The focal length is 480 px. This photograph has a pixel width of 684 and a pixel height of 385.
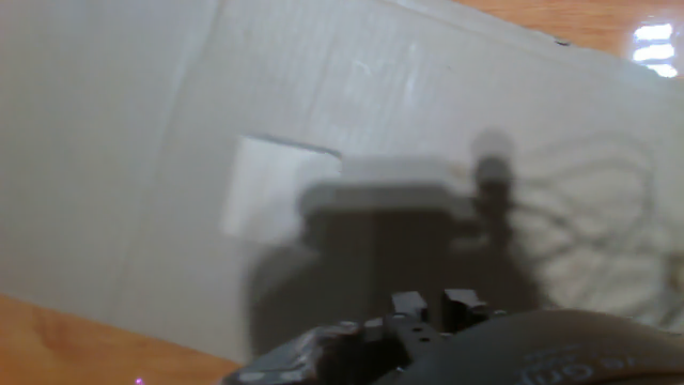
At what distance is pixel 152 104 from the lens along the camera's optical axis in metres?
0.33

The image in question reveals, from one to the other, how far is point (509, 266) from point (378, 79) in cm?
16.2

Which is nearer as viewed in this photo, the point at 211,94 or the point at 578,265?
the point at 211,94

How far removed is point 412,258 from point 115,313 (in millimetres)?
214

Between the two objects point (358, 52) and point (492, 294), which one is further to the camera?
point (492, 294)

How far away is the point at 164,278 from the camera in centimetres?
34.3

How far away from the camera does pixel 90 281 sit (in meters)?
0.34

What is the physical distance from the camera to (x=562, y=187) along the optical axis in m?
0.34

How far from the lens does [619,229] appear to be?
1.138 feet

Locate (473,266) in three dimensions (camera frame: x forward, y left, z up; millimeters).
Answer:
(348, -90, -51)

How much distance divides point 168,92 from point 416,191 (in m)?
0.18

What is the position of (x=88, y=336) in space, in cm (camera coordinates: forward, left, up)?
(34.9, 18.8, -10.1)

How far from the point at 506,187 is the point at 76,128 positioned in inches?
11.65

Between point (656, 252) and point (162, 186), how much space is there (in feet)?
1.16

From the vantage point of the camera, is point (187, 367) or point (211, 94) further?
point (187, 367)

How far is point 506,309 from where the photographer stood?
353mm

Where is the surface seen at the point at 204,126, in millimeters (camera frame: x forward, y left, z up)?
(329, 98, 47)

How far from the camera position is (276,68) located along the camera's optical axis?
1.069ft

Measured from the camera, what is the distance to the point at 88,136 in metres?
0.33

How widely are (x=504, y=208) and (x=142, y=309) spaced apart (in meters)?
0.27

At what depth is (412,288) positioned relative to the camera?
1.147 feet
